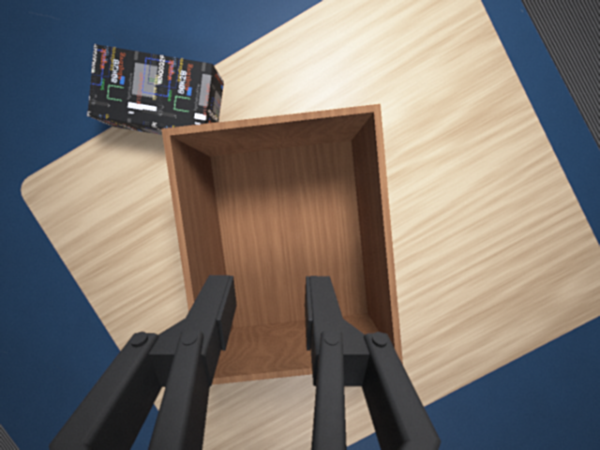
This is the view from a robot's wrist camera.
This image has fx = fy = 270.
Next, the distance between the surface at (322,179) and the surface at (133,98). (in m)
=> 0.196
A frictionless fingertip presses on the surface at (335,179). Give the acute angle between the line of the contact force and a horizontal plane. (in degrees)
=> 90
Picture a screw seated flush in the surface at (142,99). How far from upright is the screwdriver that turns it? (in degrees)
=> 0
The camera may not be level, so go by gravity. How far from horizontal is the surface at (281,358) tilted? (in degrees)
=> 90
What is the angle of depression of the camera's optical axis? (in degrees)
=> 86
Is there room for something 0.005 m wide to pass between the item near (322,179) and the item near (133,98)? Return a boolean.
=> True
